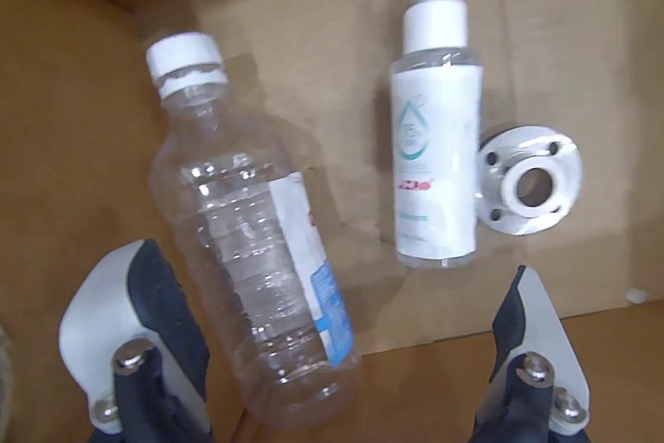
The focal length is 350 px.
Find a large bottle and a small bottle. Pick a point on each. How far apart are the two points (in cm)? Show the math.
Large bottle: at (226, 185), depth ≈ 14.0 cm
Small bottle: at (438, 77), depth ≈ 14.6 cm
Gap in the image plane ≈ 10.0 cm
Depth gap = 14.6 − 14.0 = 0.6 cm
Distance = √(gap in the image plane² + depth gap²) = √(10.0² + 0.6²) = 10.0 cm
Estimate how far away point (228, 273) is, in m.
0.149
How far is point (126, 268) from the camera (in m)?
0.088
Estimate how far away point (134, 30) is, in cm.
17.4
